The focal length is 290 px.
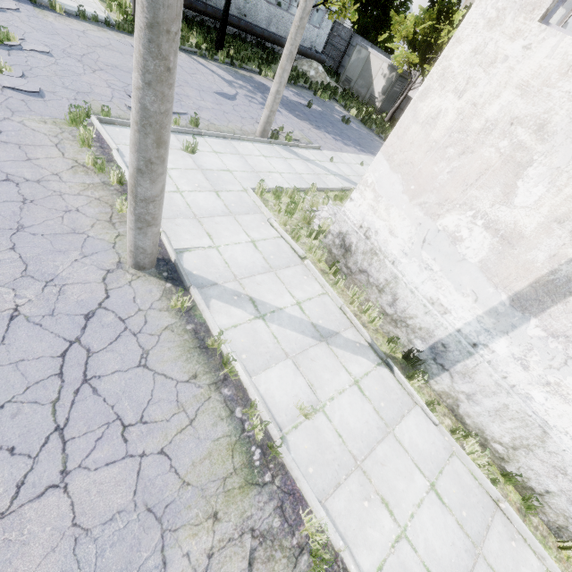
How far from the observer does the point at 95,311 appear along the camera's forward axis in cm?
446

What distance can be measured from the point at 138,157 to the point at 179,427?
144 inches

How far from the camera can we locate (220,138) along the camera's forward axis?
10.1 metres

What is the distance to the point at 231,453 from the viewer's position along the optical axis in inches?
156

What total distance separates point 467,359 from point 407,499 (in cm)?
272

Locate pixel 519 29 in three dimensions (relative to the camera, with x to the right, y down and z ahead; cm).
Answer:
(331, -364, 405)

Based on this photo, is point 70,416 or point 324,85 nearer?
point 70,416

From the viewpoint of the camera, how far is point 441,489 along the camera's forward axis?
15.9 ft

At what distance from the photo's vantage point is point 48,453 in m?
3.23

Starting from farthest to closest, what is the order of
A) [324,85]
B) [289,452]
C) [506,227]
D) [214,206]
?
[324,85]
[214,206]
[506,227]
[289,452]

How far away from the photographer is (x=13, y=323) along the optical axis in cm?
392

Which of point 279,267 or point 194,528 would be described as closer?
point 194,528

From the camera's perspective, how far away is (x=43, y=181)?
5.70 metres

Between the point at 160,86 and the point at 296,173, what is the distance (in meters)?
7.88

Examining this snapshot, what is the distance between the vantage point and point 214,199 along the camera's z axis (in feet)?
24.9

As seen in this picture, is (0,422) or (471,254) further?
(471,254)

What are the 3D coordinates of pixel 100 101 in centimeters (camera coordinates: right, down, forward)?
(-550, -548, 848)

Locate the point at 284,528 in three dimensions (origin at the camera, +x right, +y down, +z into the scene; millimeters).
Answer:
(-17, 3095, 3648)

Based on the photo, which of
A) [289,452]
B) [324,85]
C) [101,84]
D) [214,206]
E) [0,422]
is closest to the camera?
[0,422]

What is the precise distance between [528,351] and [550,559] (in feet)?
11.0

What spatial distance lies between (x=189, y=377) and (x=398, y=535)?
3.81 metres

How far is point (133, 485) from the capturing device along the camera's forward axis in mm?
3342

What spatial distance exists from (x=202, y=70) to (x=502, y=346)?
55.0 feet
